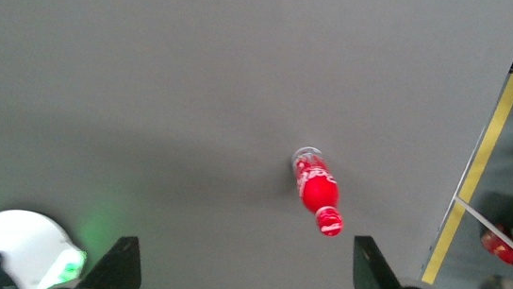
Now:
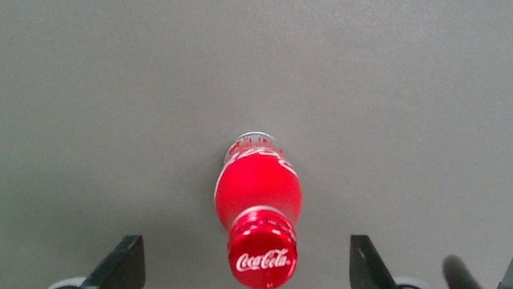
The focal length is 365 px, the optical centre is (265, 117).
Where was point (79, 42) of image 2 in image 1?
[201, 112]
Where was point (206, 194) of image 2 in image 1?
[278, 182]
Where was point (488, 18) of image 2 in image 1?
[433, 65]
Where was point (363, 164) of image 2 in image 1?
[364, 156]
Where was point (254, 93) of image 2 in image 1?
[300, 126]
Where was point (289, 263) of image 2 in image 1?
[334, 225]
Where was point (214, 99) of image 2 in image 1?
[278, 132]
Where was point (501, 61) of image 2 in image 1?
[442, 89]
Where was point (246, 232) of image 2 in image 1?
[317, 216]
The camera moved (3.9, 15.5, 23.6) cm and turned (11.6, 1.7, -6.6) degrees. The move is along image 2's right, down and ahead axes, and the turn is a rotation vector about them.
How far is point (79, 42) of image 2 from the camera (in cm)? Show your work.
In image 1: (201, 112)
Lens distortion: small
Without the rotation = (201, 112) rotated by (-11.6, -1.7, 6.6) degrees = (185, 179)
Parallax in y = 179 - 42 = 137 px
Pixels from centre = 179 - 117 = 62 px
Depth = (focal length * move down - pixels from centre * move ahead) / parallax = (365 * 15.5 - 62 * 23.6) / 137 = (5657.5 - 1463.2) / 137 = 4194.3 / 137 = 30.6 cm
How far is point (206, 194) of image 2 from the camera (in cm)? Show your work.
In image 1: (278, 182)
Lens distortion: small
Without the rotation = (278, 182) rotated by (-11.6, -1.7, 6.6) degrees = (255, 263)
Parallax in y = 263 - 194 = 69 px
Pixels from centre = 263 - 117 = 146 px
Depth = (focal length * move down - pixels from centre * move ahead) / parallax = (365 * 15.5 - 146 * 23.6) / 69 = (5657.5 - 3445.6) / 69 = 2211.9 / 69 = 32.1 cm
